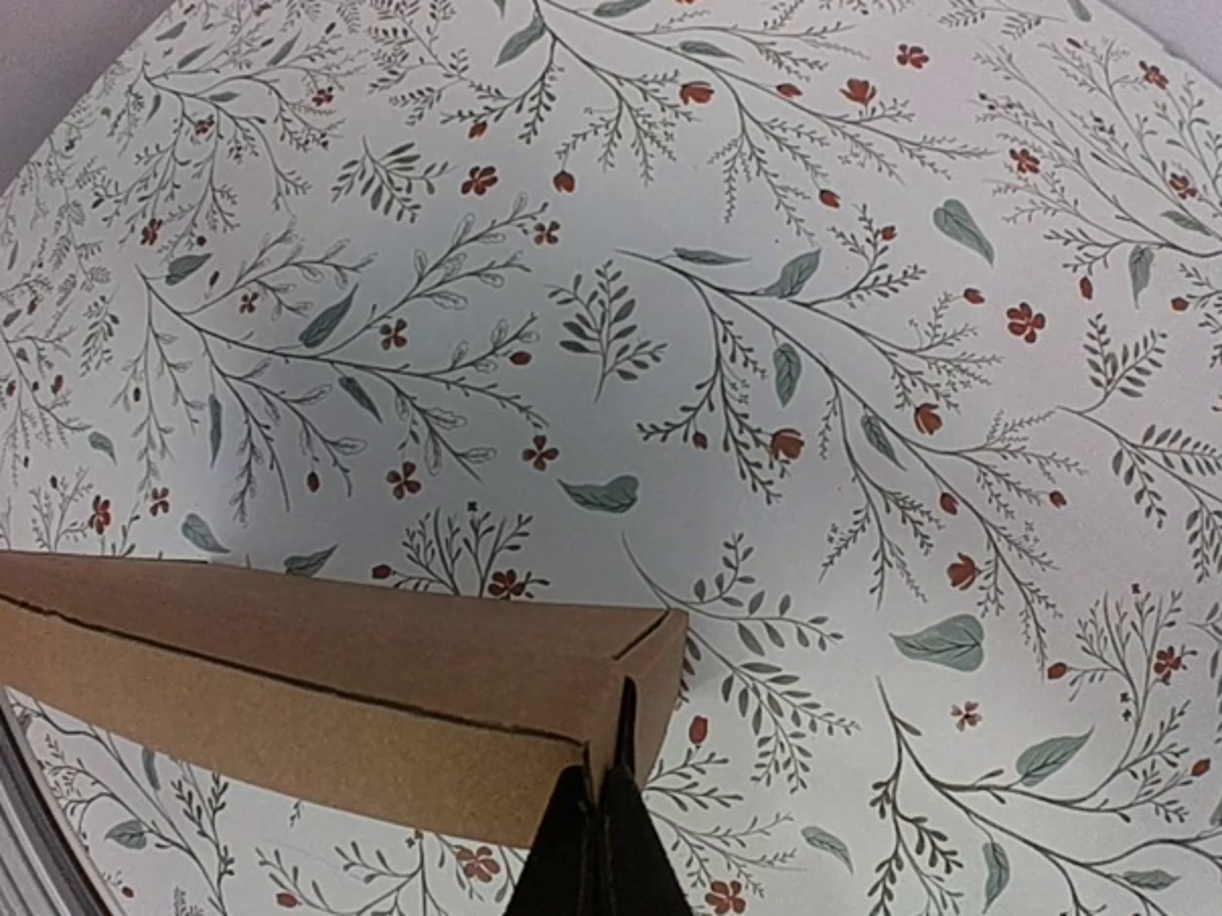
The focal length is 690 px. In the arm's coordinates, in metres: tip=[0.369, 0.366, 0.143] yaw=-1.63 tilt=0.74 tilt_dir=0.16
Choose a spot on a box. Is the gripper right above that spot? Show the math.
Box: at (418, 710)
Going straight down, the gripper lands at: (670, 707)
Gap right in the picture ≈ -0.023 m
Gap up in the picture ≈ 0.014 m
Picture right, in the arm's axes = (cos(yaw), sin(yaw)) = (cos(-1.63), sin(-1.63)) = (-0.059, -0.998)
Picture up, in the arm's axes = (-sin(yaw), cos(yaw)) = (0.998, -0.059)
Move = gap right × picture right + gap up × picture up = -0.023 × (-0.059, -0.998) + 0.014 × (0.998, -0.059) = (0.015, 0.022) m
New position = tip + move = (0.369, 0.366) + (0.015, 0.022) = (0.384, 0.388) m
Length of the move = √(0.015² + 0.022²) = 0.027 m
Lined up (within 0.02 m)? 0.027 ≥ 0.02, so no
